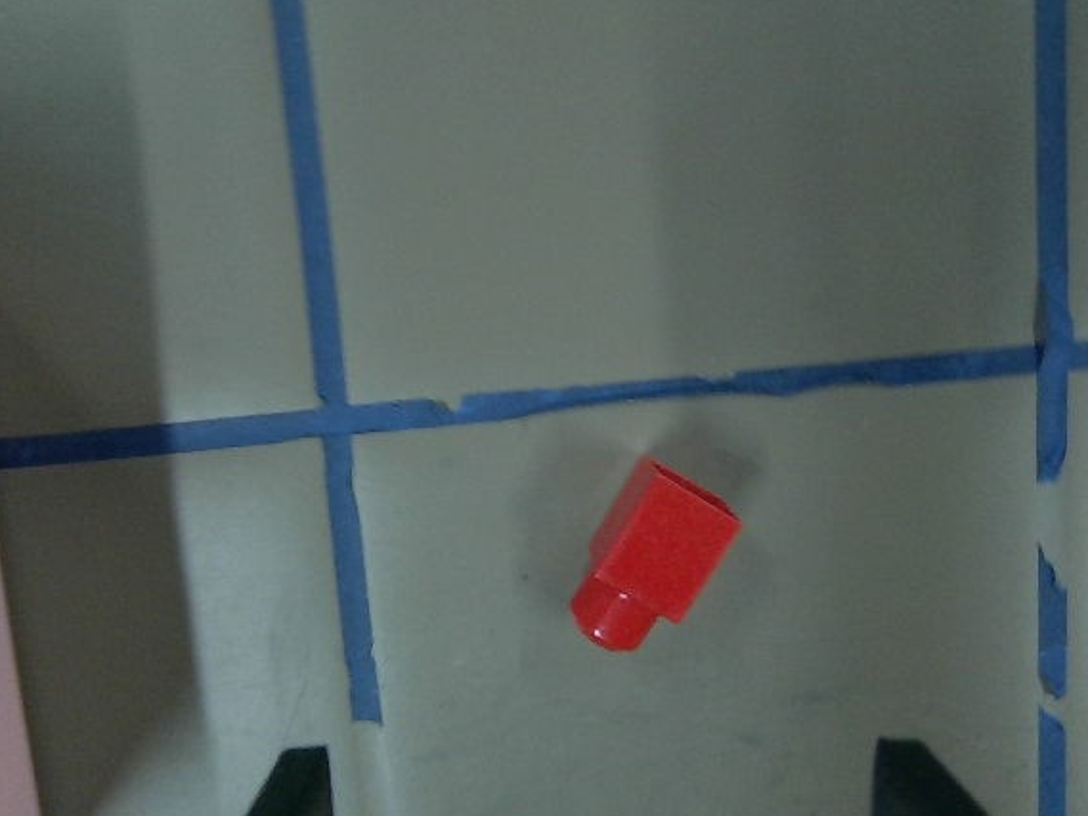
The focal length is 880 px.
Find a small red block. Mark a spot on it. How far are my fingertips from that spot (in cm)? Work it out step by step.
Where the fingertips would meet: pixel (599, 771), depth ≈ 16.0 cm
Small red block: pixel (666, 536), depth ≈ 26.5 cm
Forward = object depth − fingertip depth = 26.5 − 16.0 = 10.5 cm
Right of the fingertips ≈ 2.7 cm
Down from the fingertips ≈ -3.1 cm
Straight-line distance = √(forward² + right² + down²) = √(10.5² + 2.7² + (-3.1)²) = 11.3 cm
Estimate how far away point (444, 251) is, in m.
0.28
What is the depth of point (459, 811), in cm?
30.9
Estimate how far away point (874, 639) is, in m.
0.30
